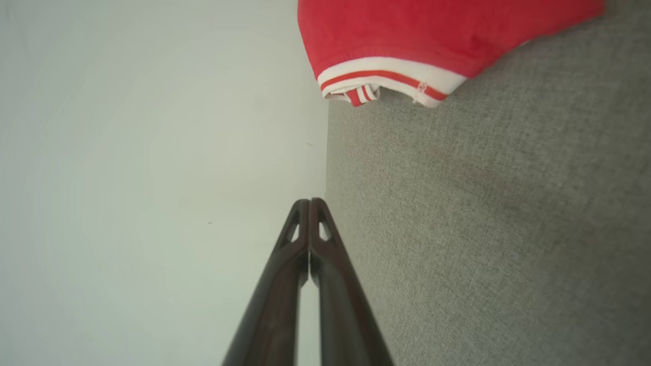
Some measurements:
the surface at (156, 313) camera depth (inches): 24
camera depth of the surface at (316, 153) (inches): 23
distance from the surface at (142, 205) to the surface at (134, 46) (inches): 11
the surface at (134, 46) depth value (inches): 17
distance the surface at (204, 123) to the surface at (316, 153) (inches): 9
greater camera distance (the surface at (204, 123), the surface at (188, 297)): surface at (188, 297)
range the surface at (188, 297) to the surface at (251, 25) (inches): 24
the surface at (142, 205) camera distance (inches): 21
